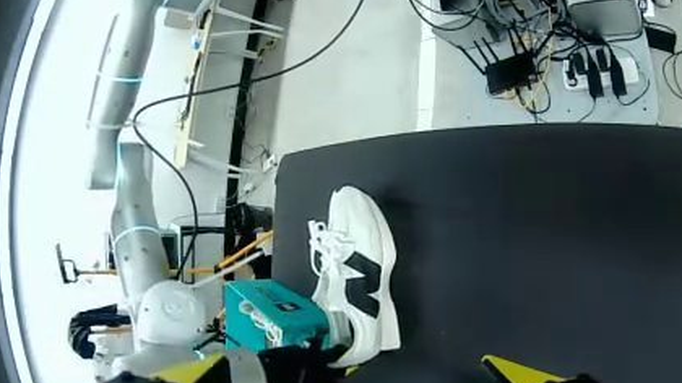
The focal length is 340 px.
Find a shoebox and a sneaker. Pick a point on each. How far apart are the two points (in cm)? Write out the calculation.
Shoebox: pixel (268, 315), depth ≈ 76.4 cm
Sneaker: pixel (351, 245), depth ≈ 54.1 cm
Gap across the image ≈ 25.1 cm
Depth gap = 76.4 - 54.1 = 22.3 cm
Straight-line distance = sqrt(gap across the image^2 + depth gap^2) = sqrt(25.1^2 + 22.3^2) = 33.6 cm
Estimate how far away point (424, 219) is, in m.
0.599
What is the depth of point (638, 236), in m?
0.313
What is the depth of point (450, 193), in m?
0.554
